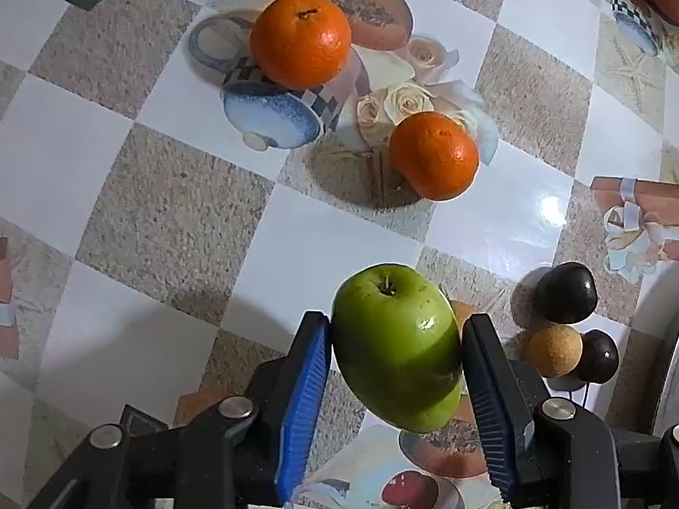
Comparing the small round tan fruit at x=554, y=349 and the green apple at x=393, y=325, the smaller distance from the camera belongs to the green apple.
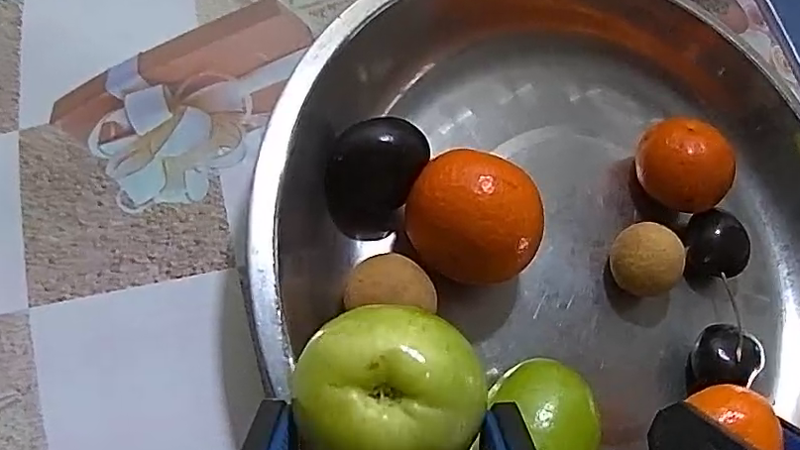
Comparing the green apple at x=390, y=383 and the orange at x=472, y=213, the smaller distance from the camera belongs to the green apple.
